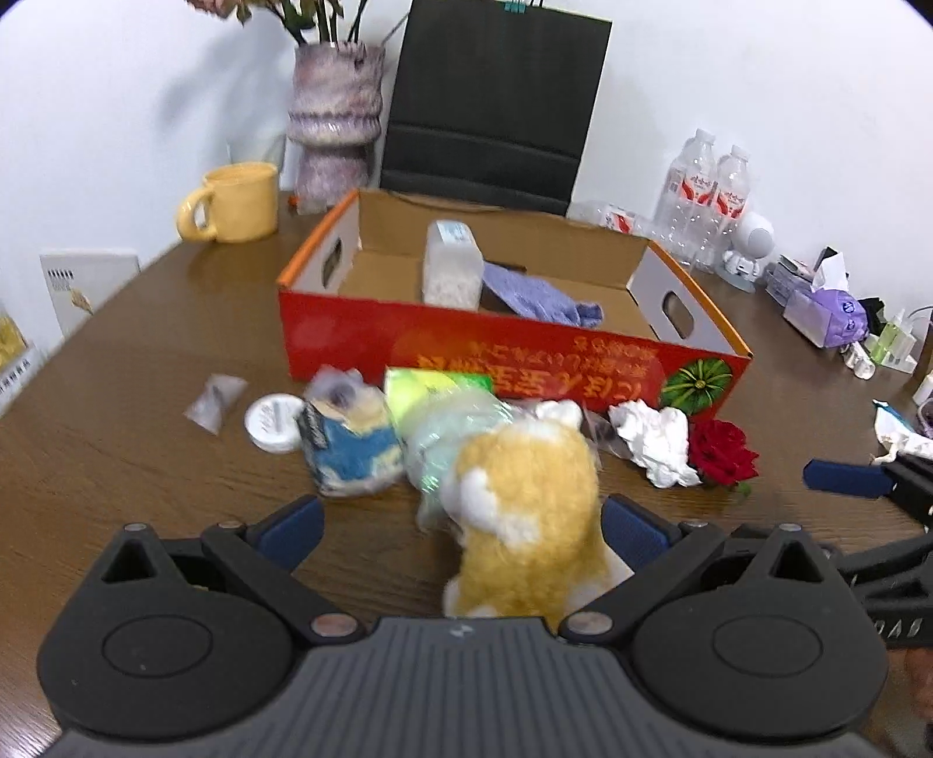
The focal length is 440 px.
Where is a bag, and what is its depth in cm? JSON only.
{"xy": [349, 442], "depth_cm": 22.7}
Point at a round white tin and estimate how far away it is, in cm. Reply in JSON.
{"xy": [274, 421], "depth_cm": 24.1}
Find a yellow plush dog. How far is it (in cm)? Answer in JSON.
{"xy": [525, 513], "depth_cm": 12.9}
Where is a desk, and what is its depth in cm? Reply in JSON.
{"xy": [118, 362], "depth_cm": 26.5}
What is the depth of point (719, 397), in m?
0.293
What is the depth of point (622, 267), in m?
0.462
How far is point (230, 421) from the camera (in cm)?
24.6
